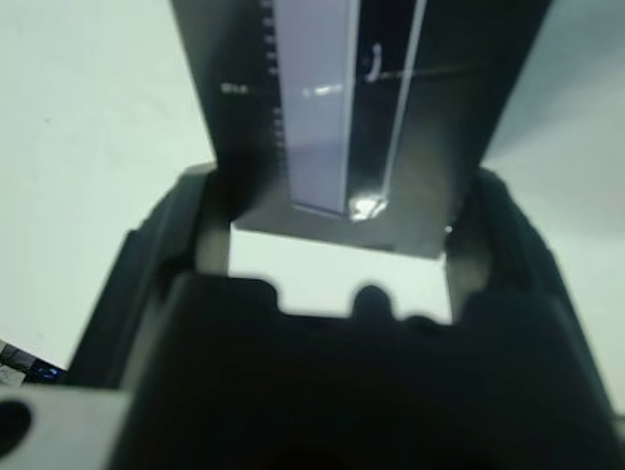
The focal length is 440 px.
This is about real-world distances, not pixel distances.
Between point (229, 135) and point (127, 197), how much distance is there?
0.11 metres

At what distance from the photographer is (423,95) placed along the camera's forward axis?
0.245 ft

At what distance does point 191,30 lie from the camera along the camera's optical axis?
74 millimetres

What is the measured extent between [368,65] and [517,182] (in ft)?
0.25

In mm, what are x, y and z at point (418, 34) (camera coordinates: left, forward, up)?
(-17, 66, 32)

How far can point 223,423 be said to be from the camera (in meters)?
0.05

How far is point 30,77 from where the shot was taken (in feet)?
0.47

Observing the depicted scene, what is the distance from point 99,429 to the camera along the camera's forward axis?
0.174 ft

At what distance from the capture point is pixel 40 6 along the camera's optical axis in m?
0.12

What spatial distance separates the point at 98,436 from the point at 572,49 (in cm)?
11.1

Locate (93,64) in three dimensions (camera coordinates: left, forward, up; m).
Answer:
(0.065, 0.130, 0.051)

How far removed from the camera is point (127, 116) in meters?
0.14

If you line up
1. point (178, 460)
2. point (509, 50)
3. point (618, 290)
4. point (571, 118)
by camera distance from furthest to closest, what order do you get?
1. point (618, 290)
2. point (571, 118)
3. point (509, 50)
4. point (178, 460)

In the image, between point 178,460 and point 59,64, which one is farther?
point 59,64

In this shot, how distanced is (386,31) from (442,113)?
19 mm

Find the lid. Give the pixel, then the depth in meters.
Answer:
[362,24], 0.066 meters

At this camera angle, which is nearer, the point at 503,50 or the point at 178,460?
the point at 178,460

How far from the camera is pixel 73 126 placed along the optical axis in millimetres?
156
